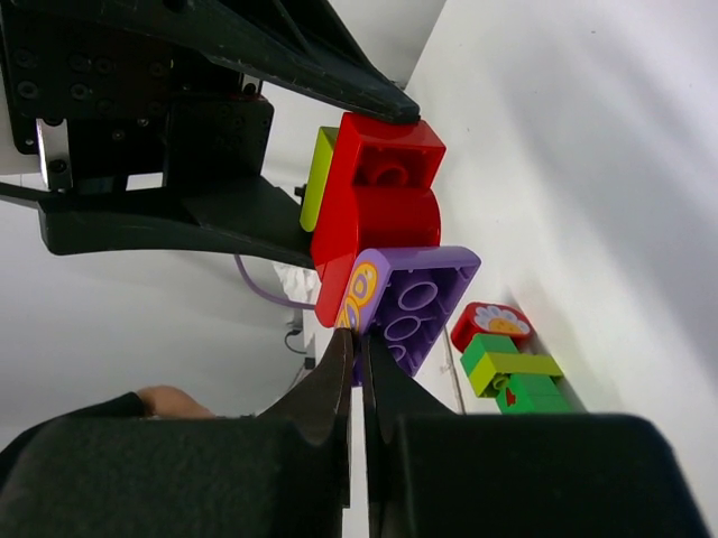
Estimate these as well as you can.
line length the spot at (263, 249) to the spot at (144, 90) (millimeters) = 74
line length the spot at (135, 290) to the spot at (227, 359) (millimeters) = 455
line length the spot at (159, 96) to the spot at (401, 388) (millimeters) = 149
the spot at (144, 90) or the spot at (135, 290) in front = spot at (144, 90)
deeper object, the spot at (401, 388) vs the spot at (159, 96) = spot at (159, 96)
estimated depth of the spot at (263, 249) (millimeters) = 183
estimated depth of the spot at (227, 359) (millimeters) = 1590
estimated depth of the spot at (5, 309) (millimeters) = 1213
